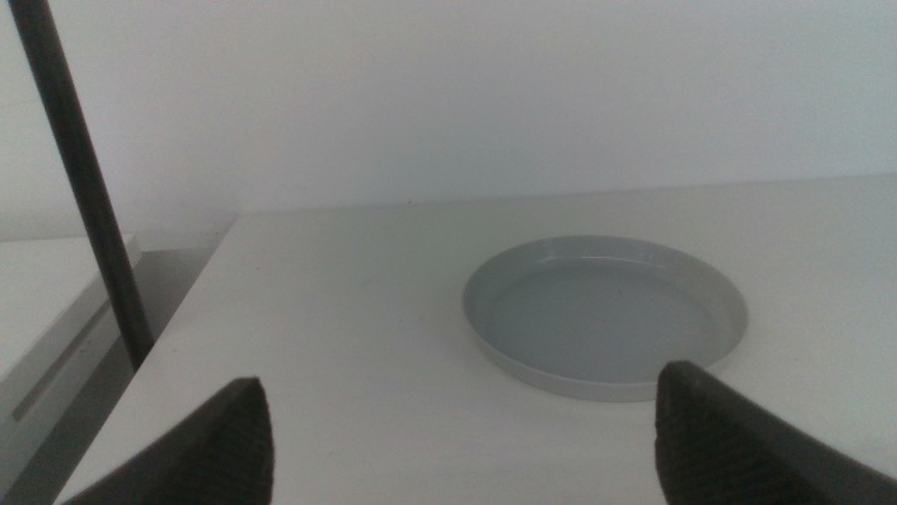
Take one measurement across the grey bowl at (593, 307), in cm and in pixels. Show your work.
Real span ≈ 18.2 cm
Edge pixels: (467, 318), (746, 318)
Span in the image = 746 - 467 = 279 px
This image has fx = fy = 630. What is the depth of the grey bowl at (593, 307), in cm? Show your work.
Depth = focal length * real span / span in the image = 630 * 18.2 / 279 = 41.1 cm
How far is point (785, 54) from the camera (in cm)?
57.6
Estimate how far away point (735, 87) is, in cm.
59.1
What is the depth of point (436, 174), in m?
0.635
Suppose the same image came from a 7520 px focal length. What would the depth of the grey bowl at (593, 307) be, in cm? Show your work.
Depth = focal length * real span / span in the image = 7520 * 18.2 / 279 = 490.6 cm
